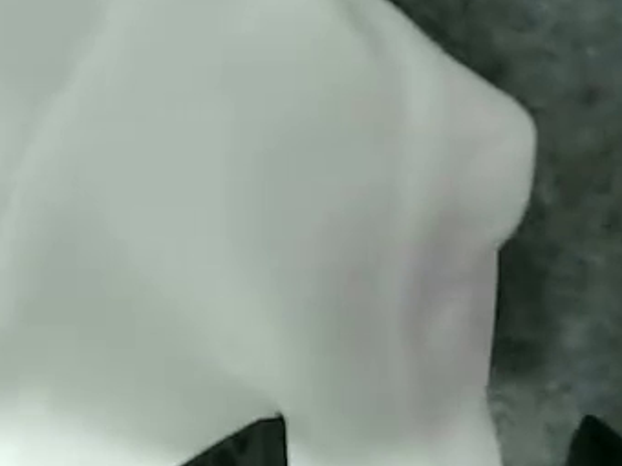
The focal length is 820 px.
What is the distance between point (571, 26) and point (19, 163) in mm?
90

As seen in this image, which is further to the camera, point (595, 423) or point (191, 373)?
point (191, 373)

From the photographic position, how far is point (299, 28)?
0.130 metres

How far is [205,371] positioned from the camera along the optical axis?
14.9 cm

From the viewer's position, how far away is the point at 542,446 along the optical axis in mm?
137

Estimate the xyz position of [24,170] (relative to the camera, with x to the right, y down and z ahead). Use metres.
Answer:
(-0.048, -0.010, 0.142)

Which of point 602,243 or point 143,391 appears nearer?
point 602,243

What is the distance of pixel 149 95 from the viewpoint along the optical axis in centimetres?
13.6

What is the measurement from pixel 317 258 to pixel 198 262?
0.068 feet

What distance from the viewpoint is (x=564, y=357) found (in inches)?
5.18

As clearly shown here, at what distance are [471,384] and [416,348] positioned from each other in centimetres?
1.1

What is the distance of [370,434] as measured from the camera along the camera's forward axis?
0.148 m

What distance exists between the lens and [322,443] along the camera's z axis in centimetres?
14.9

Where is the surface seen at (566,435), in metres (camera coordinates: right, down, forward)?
(0.043, 0.034, 0.136)

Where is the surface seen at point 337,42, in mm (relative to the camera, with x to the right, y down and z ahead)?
(4, -29, 130)

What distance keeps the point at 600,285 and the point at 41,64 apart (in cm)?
9.5

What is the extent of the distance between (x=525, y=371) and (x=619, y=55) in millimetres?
51

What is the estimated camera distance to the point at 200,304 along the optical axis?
0.146 m

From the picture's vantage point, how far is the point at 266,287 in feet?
0.473

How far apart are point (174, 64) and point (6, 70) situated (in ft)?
0.088

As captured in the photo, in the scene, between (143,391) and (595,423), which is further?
(143,391)
